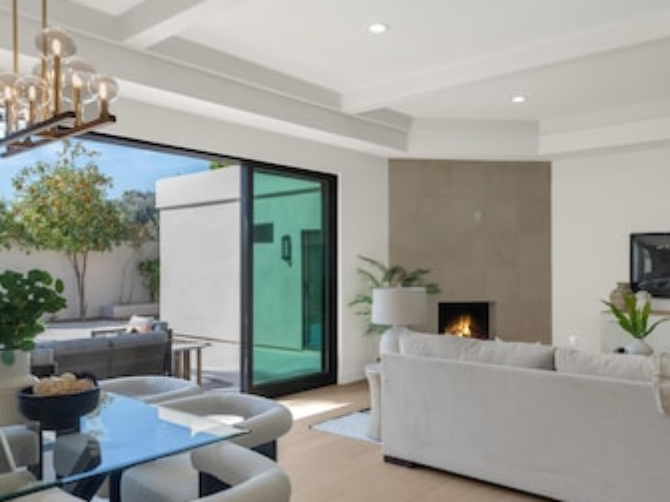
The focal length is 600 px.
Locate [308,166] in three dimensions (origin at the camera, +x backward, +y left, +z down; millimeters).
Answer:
(-6058, 255, -827)

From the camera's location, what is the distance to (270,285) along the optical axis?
5863 millimetres

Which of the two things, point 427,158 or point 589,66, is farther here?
point 427,158

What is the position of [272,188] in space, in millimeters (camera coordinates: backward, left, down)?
(-5903, 595, -594)

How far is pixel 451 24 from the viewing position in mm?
4120

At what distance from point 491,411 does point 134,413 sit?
6.17 ft

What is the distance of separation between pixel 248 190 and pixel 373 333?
216 centimetres

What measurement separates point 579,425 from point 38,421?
7.70ft

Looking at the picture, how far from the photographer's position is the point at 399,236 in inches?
270

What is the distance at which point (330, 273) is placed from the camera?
632 centimetres

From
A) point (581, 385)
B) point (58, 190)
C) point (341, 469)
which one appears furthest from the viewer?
point (58, 190)

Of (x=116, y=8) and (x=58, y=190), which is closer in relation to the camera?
(x=116, y=8)

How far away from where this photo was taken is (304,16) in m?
4.05

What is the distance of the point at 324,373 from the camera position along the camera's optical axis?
6239mm

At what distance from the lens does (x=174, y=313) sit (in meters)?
8.42

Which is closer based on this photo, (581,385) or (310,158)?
(581,385)

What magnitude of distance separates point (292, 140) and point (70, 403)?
4313mm

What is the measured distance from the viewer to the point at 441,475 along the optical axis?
3.45 metres

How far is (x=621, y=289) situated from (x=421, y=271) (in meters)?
2.11

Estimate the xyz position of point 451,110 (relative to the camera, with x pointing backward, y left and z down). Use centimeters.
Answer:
(-620, -120, -142)

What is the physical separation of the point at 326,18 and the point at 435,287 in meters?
3.31

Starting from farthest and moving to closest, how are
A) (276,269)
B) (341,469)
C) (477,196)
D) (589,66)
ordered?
(477,196), (276,269), (589,66), (341,469)

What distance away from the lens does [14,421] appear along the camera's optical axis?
2.01 m
